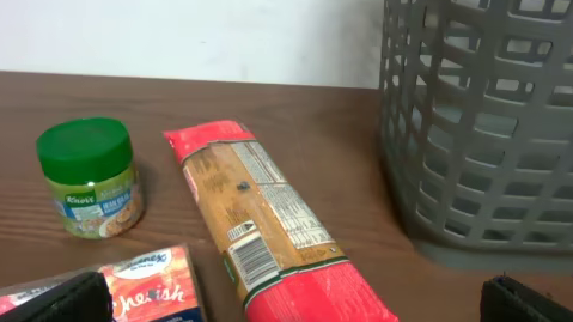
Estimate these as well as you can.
When packing items in order from the camera's right side to its left side, would the gripper be packed before the jar?
yes

If an object sitting exactly at the photo's centre swapped places with the jar, which way would that object move, right or left?
left

